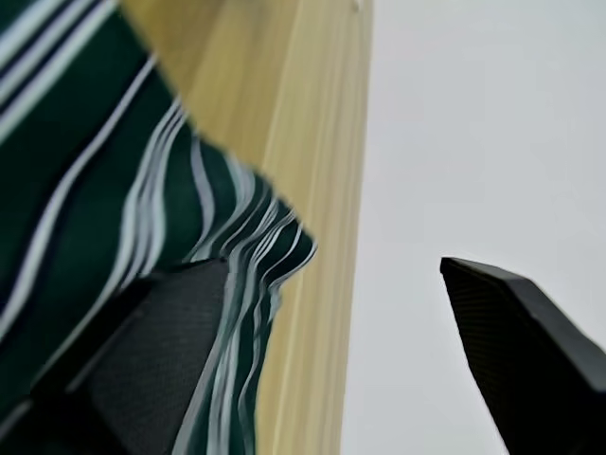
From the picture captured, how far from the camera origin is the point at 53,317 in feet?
0.276

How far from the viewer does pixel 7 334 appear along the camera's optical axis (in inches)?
2.94

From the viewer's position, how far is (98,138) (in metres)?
0.093

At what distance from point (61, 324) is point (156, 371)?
1.82 inches

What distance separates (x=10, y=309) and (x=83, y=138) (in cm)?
5.3

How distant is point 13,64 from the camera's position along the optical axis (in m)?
0.075

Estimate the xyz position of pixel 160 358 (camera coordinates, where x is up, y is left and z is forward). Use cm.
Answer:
(-2.6, 3.3, 6.5)

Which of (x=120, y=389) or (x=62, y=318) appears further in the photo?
(x=62, y=318)

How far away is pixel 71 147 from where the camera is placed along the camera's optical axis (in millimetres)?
87

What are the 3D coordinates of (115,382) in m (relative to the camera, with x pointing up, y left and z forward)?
(-0.025, 0.034, 0.051)

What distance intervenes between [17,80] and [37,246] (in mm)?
46

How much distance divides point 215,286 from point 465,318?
7.5 centimetres

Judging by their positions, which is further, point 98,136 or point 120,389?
point 98,136

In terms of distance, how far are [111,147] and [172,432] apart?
88 millimetres

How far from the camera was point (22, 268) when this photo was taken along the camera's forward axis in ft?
0.255

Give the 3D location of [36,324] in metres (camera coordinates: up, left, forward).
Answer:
(-0.023, 0.076, 0.081)

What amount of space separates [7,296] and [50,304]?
10 mm

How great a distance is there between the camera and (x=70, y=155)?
3.45 inches

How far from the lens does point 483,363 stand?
0.073m

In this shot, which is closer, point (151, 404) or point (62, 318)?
point (151, 404)

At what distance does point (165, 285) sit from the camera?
0.066m
